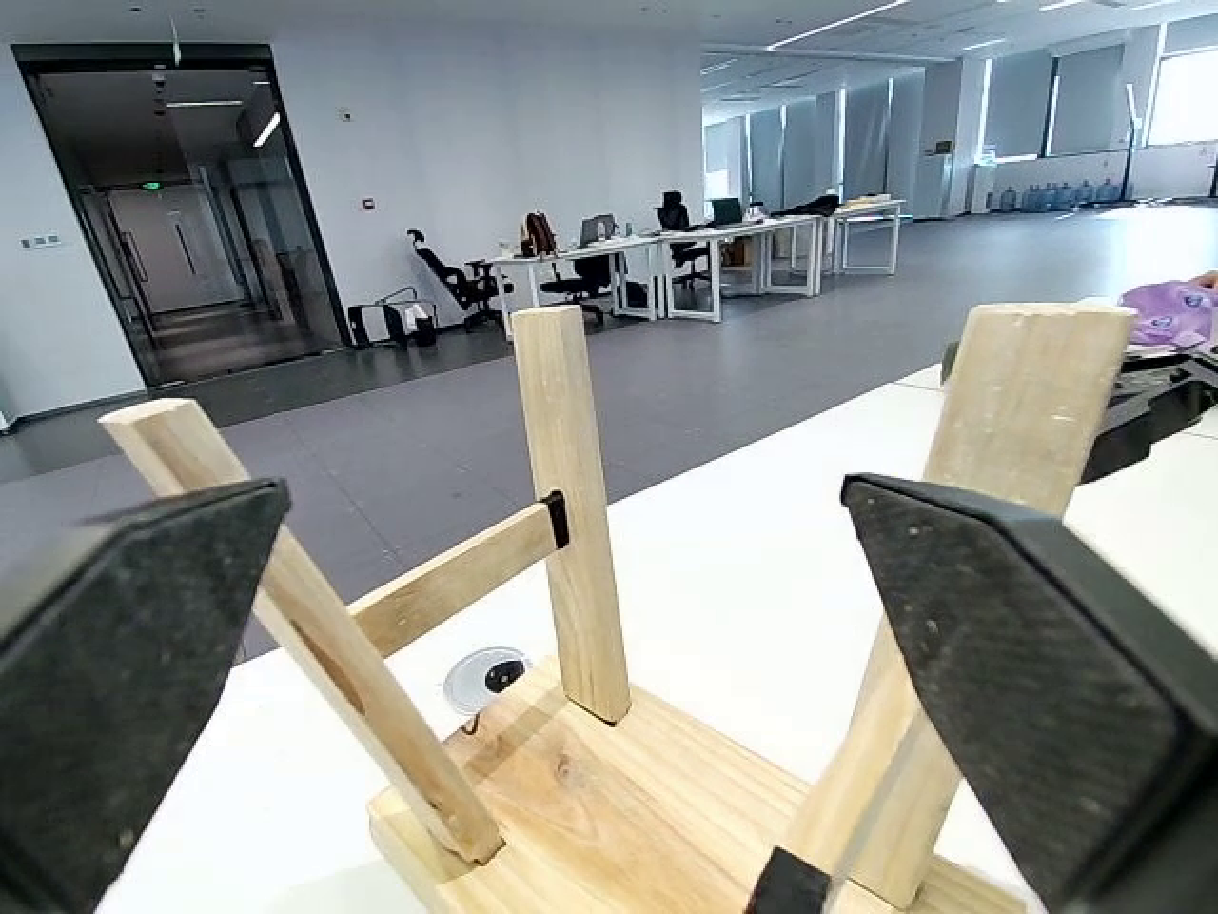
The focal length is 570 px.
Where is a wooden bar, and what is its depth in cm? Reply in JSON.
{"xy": [552, 347], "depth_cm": 25.3}
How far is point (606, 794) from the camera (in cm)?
26.9
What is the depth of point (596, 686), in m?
0.307
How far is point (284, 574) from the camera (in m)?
0.184
